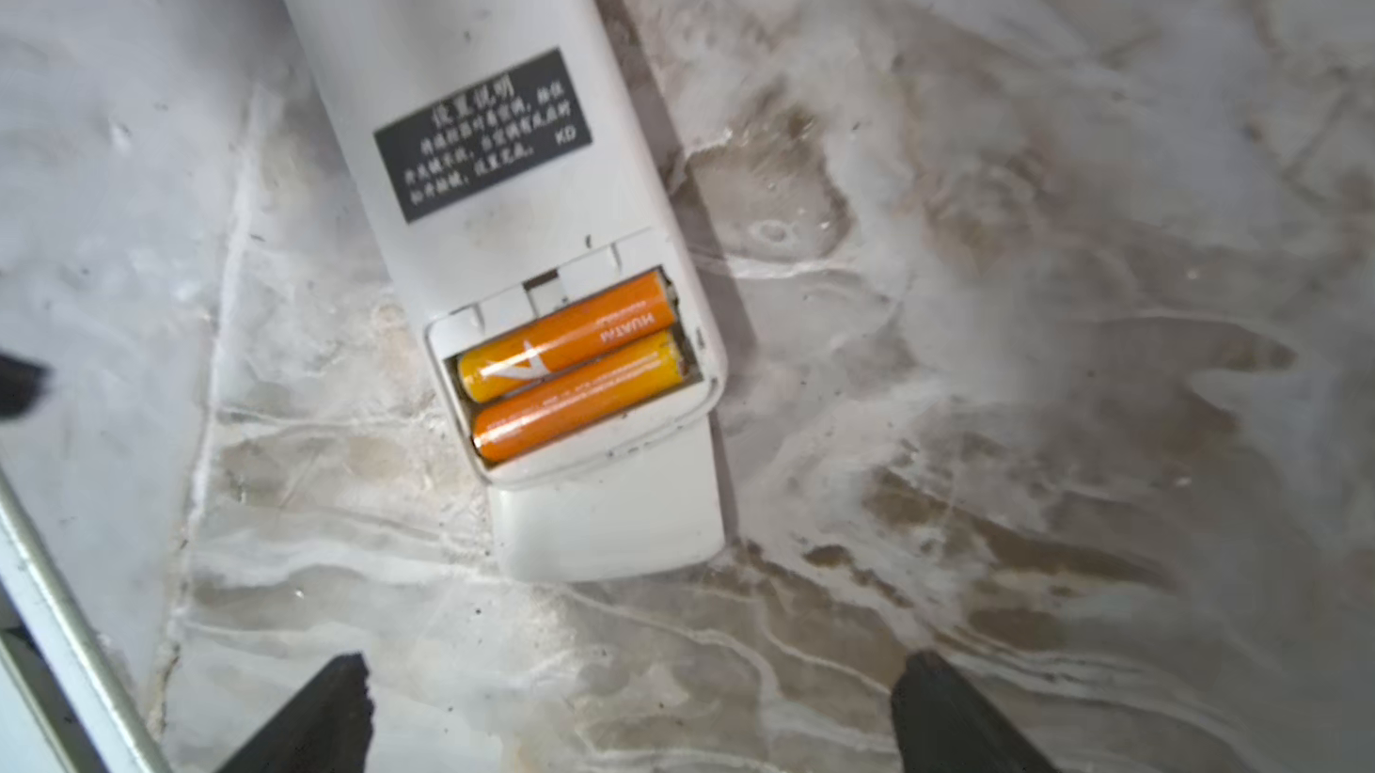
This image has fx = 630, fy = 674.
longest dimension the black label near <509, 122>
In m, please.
around 0.036 metres
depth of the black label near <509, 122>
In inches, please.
around 4.5 inches
